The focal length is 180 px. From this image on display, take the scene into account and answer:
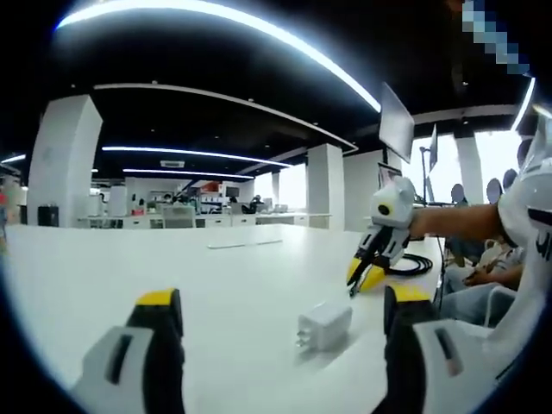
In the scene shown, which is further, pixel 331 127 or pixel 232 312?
pixel 331 127

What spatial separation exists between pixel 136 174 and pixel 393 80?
810.7cm

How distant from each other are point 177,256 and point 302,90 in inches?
127.79

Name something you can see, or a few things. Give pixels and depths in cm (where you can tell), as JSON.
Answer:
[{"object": "white charger adapter", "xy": [326, 326], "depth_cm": 12.5}, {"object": "black cable", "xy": [412, 266]}, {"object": "white table", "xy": [172, 259], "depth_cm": 40.7}, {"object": "flat pale sheet", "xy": [246, 244]}]

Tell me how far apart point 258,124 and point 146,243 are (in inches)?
155.26

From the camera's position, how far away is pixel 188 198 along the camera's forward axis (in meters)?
5.738

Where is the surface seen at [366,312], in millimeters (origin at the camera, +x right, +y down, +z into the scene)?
(110, 137, 184)

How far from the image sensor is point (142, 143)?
375.0 cm

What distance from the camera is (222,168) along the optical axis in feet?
20.657

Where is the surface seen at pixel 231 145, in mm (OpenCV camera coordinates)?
(-1390, -1739, 4909)

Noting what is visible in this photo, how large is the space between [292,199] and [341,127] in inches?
126.82

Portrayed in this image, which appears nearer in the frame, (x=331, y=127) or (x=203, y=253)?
(x=203, y=253)

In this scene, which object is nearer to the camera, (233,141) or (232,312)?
(232,312)

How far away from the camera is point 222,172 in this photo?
633.3cm

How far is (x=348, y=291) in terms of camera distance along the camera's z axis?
252mm

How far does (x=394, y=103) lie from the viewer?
785mm

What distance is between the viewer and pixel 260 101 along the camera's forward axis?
9.921 feet

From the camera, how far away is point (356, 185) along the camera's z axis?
552.8 centimetres
